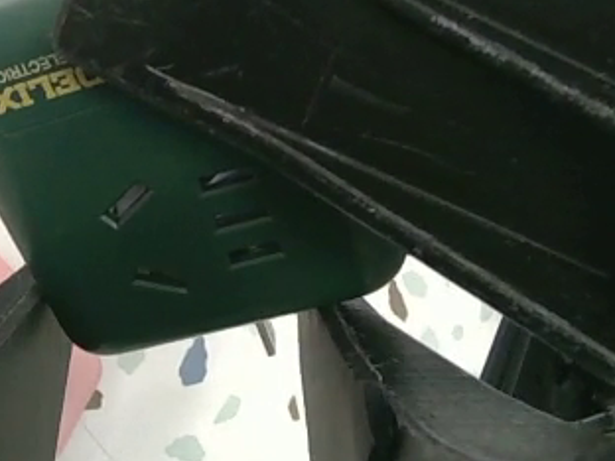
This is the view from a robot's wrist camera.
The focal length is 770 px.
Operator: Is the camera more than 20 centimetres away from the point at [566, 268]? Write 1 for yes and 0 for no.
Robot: 0
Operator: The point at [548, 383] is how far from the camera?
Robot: about 42.3 centimetres
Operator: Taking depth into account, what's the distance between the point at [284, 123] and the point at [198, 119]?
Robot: about 1.0 centimetres
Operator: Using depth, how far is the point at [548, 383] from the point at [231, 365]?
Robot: about 20.1 centimetres
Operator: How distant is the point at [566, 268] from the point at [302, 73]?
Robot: about 3.7 centimetres
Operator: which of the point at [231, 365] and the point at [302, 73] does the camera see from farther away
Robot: the point at [231, 365]
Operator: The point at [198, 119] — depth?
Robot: about 8.8 centimetres
